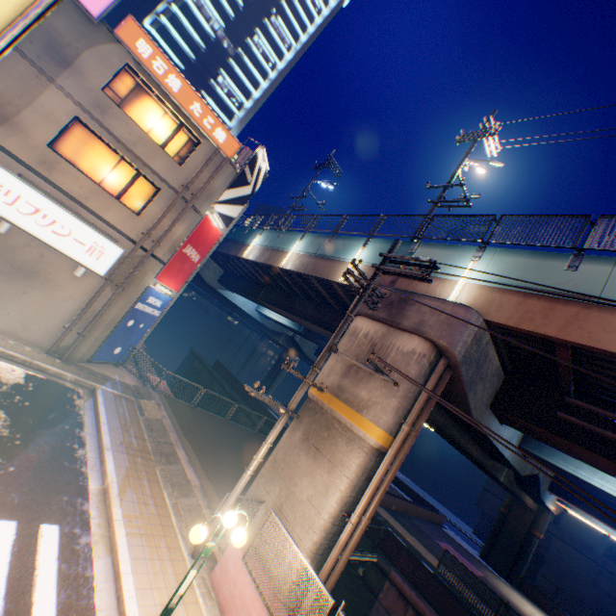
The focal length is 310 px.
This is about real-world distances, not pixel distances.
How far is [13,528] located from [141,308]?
1076 centimetres

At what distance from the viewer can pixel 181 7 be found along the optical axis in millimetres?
35281

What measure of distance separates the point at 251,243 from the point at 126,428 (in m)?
14.3

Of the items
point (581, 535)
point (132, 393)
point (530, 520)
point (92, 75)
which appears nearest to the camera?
point (92, 75)

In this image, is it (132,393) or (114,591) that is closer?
(114,591)

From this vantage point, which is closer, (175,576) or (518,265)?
(175,576)

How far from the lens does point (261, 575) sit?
20.9 feet

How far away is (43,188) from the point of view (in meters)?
11.6

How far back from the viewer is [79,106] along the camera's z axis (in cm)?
1169

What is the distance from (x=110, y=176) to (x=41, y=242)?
12.5 feet

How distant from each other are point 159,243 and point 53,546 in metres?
11.2

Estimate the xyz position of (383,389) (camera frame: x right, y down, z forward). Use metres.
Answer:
(2.15, 2.32, 8.78)

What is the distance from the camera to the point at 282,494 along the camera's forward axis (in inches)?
354

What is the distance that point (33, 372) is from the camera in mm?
11102

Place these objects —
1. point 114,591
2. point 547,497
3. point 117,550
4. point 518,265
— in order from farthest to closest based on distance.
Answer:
1. point 547,497
2. point 518,265
3. point 117,550
4. point 114,591

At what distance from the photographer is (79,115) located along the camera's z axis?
11.7 m

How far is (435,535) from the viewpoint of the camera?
25250 millimetres

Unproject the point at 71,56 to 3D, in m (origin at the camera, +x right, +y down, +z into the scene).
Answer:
(-8.63, -9.19, 11.25)

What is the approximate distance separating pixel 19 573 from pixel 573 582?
47382 millimetres

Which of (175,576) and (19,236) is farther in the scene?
(19,236)

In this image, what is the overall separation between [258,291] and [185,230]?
407 inches

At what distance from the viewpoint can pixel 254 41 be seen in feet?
134

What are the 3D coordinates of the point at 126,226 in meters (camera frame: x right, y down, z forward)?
(-7.94, -3.56, 13.48)
